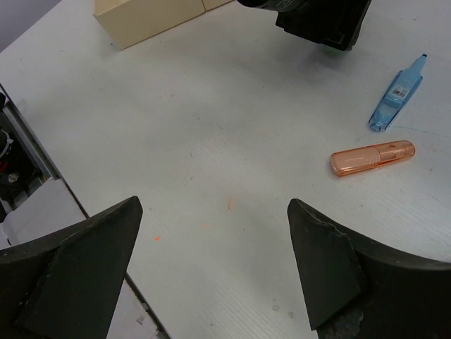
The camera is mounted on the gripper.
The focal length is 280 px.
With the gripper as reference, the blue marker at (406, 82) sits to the right.
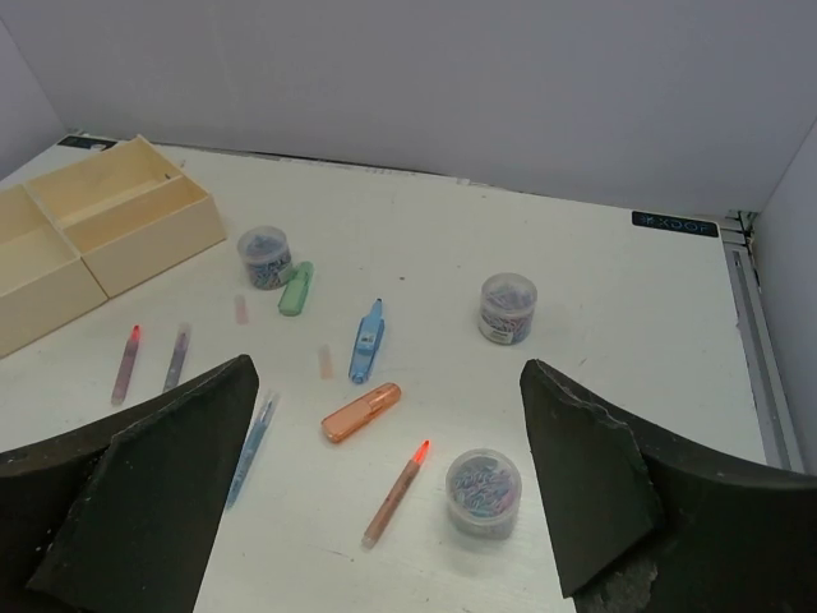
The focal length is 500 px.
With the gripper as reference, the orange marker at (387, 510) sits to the left.
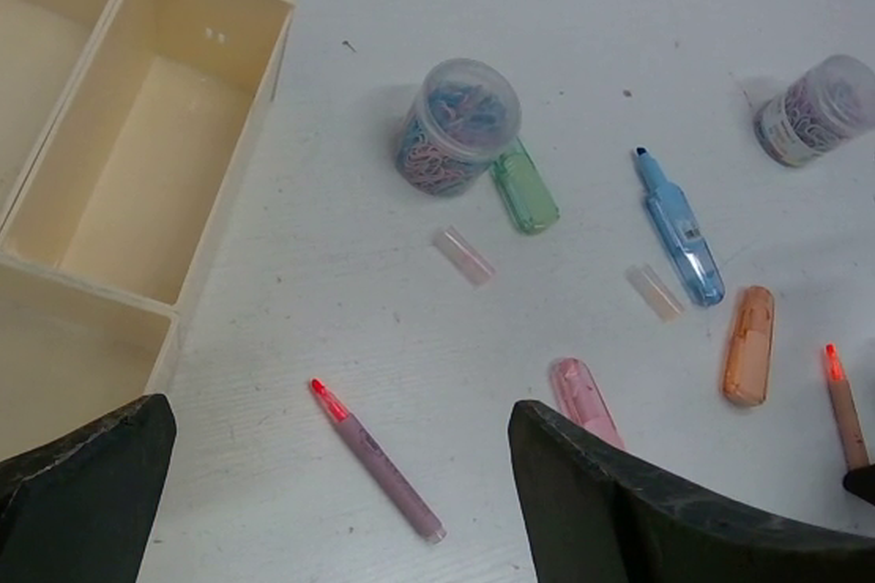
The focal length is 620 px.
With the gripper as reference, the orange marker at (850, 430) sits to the right.
